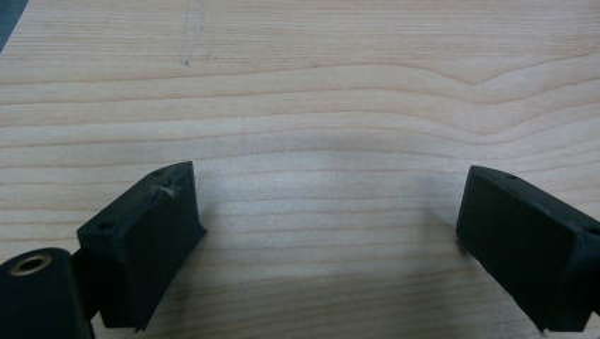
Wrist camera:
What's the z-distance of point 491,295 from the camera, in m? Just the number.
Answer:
0.092
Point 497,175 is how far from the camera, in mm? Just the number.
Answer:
74
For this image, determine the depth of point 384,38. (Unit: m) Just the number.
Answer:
0.140
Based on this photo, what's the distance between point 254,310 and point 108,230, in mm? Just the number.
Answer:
50
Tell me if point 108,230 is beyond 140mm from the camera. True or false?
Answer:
False
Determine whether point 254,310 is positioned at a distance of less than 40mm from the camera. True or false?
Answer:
False
